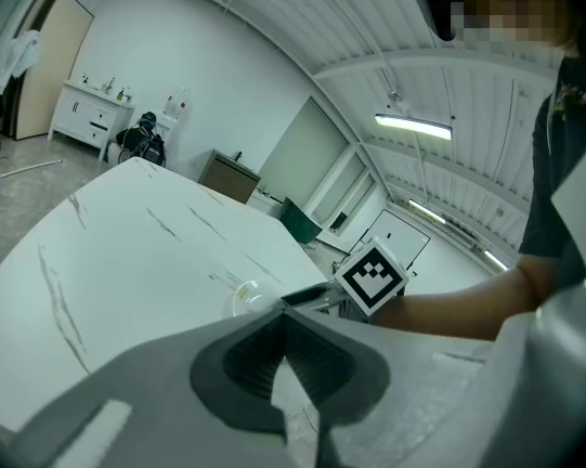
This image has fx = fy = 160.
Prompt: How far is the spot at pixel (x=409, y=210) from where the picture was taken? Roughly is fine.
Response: around 174 in

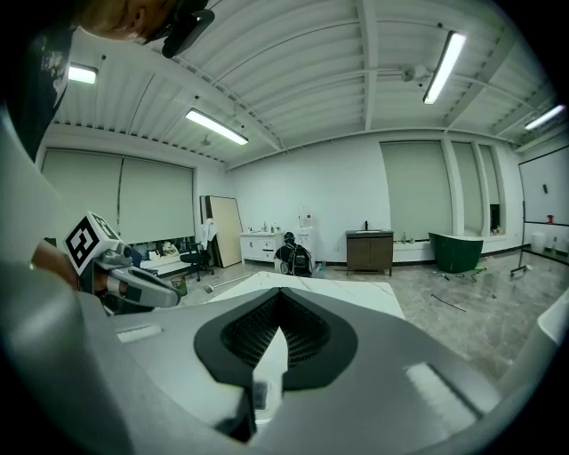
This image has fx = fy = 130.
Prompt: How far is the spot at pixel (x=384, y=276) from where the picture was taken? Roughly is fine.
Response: around 74 in

